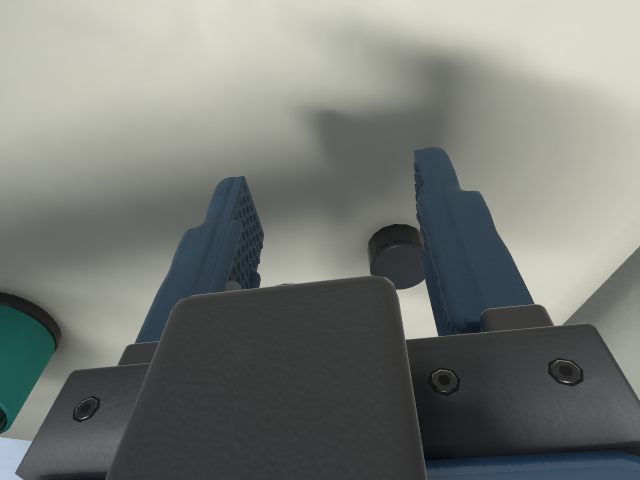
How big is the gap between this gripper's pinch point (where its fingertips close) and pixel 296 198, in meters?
0.107

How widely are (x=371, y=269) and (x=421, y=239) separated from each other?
1.46 inches

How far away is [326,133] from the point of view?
0.236 meters

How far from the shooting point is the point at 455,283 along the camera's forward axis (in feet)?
0.312

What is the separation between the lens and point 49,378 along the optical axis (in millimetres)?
382

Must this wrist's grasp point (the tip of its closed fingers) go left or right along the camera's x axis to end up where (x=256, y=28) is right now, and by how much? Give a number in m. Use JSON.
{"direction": "left", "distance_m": 0.035}

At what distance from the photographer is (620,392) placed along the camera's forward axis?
6.0 centimetres

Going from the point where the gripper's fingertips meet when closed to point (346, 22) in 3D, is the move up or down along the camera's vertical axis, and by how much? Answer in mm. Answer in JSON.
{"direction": "up", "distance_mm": 86}

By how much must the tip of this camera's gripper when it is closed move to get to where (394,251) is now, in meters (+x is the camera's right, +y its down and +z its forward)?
(0.041, 0.023, 0.103)

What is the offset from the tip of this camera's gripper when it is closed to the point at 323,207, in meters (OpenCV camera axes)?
(-0.003, -0.004, 0.109)

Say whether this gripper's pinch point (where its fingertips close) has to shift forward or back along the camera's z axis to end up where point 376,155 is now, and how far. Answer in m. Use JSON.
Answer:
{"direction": "forward", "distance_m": 0.087}

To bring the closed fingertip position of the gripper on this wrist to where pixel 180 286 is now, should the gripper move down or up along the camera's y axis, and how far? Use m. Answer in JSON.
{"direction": "down", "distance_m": 0.028}

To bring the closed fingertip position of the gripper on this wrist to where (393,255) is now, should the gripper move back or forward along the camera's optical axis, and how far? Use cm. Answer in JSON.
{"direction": "forward", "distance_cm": 10.5}

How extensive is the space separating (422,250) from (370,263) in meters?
0.033

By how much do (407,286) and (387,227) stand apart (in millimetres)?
41

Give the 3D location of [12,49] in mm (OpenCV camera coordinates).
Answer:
(-150, -93, 208)

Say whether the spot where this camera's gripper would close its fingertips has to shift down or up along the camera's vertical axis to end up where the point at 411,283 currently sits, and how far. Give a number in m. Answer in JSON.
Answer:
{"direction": "down", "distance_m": 0.045}

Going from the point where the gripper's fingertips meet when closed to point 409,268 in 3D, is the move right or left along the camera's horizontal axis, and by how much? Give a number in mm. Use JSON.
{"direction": "right", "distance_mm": 52}

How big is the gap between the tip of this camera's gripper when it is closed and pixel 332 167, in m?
0.095

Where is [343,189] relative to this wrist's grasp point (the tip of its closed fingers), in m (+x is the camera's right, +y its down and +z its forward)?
(0.009, -0.014, 0.101)
